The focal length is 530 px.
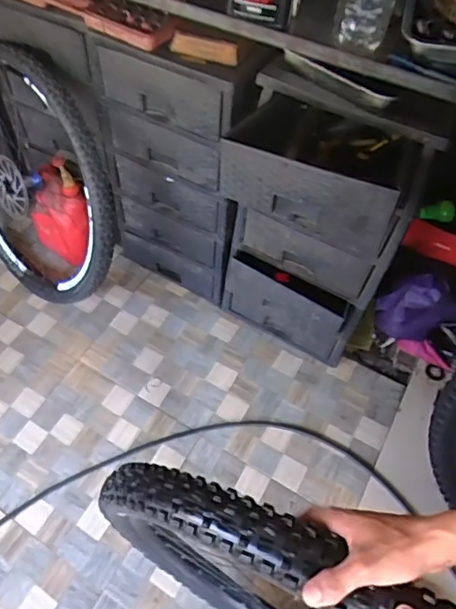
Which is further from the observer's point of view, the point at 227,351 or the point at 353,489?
the point at 227,351

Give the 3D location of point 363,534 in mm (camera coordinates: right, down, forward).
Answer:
(129, 220, 538)

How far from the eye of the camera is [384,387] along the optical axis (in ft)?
4.749

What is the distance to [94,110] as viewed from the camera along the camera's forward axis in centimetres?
122.4

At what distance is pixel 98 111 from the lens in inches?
48.11

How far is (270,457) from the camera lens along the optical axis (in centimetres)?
132.9

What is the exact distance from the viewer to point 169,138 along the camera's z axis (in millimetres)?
1151

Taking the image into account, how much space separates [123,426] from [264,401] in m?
0.371

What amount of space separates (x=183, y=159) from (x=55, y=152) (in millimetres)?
477

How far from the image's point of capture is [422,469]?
4.370 ft

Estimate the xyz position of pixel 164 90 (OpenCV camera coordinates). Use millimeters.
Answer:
(-132, -445, 1059)

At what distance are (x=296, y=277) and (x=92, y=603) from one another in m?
0.846

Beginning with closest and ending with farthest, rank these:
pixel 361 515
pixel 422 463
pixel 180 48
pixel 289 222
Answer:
pixel 361 515
pixel 180 48
pixel 289 222
pixel 422 463

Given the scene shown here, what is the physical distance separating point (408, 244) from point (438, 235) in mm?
71

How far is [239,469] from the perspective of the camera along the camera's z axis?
4.305 feet

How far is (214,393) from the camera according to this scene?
1424mm

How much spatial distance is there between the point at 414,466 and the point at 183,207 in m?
0.840

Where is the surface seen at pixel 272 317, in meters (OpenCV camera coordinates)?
(0.119, 0.032, 1.446)

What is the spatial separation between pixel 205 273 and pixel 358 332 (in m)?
0.445

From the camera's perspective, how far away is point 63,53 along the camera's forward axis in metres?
1.128

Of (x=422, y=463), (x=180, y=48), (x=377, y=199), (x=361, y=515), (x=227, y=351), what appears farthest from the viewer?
(x=227, y=351)

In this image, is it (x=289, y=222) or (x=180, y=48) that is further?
(x=289, y=222)
